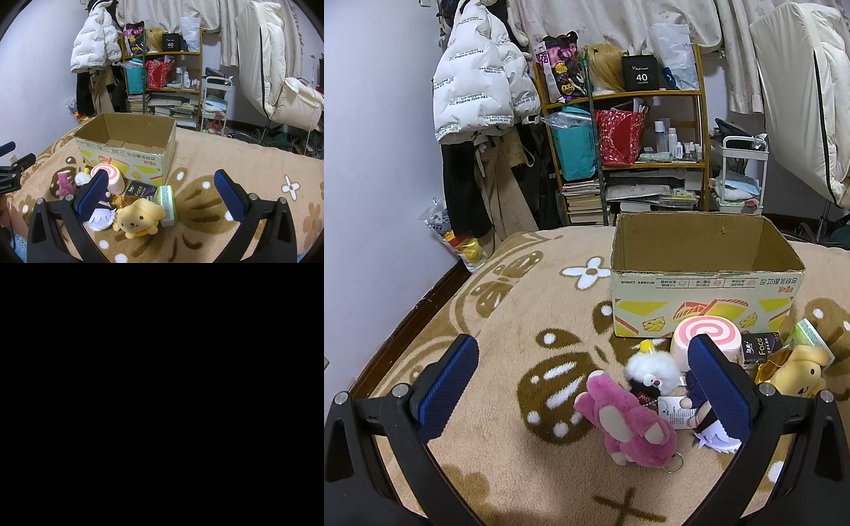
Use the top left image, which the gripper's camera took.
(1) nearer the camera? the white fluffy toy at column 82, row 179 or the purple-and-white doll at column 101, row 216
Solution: The purple-and-white doll.
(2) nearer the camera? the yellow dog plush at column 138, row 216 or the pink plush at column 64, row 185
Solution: The yellow dog plush.
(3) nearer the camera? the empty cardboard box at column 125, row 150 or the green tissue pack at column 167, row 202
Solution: The green tissue pack.
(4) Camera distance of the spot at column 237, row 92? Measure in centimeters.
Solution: About 103.6cm.
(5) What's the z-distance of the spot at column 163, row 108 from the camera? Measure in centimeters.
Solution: About 114.3cm.
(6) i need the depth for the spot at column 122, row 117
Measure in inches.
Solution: About 14.4in.
